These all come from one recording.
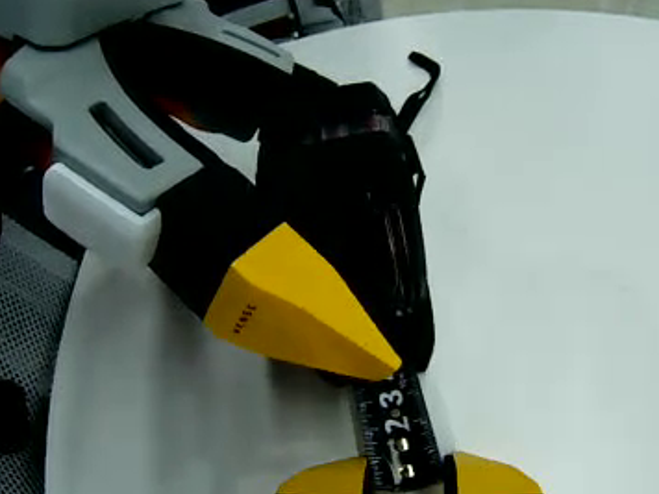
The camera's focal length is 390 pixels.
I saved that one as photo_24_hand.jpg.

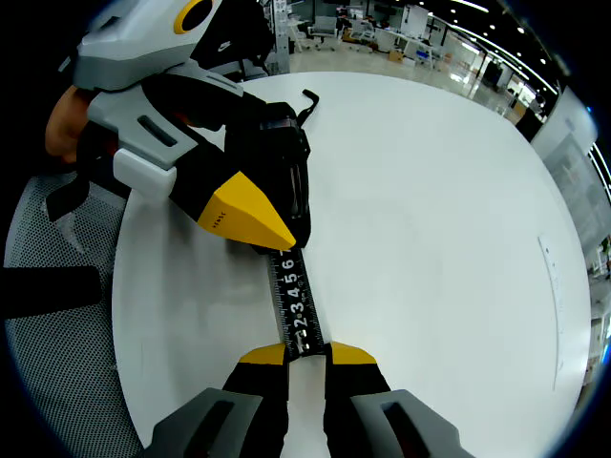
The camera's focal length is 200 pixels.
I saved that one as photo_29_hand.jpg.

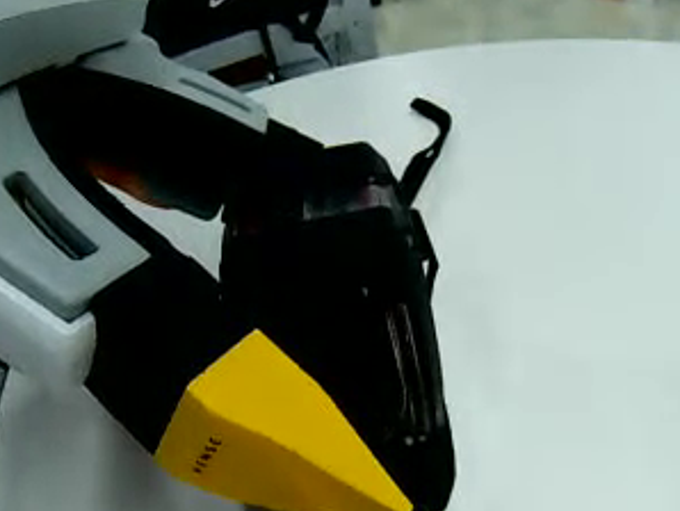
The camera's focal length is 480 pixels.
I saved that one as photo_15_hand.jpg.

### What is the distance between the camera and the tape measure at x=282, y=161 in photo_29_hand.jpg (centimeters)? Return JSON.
{"result_cm": 10}

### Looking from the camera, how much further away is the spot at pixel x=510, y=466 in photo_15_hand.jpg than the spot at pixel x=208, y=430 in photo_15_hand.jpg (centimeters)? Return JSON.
{"result_cm": 5}

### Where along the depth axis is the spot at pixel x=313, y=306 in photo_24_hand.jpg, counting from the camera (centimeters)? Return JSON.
{"result_cm": 10}

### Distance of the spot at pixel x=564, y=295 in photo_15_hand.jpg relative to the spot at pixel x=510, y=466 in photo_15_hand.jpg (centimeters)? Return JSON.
{"result_cm": 8}

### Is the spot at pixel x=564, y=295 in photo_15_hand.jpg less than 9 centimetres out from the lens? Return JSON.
{"result": false}

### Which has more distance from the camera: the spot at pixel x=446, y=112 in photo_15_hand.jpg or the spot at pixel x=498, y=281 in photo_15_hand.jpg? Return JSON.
{"result": "spot at pixel x=446, y=112 in photo_15_hand.jpg"}

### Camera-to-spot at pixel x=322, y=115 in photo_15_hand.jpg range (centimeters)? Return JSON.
{"result_cm": 34}

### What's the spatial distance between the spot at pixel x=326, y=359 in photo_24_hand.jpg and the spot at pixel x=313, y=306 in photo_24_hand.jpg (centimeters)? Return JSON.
{"result_cm": 2}

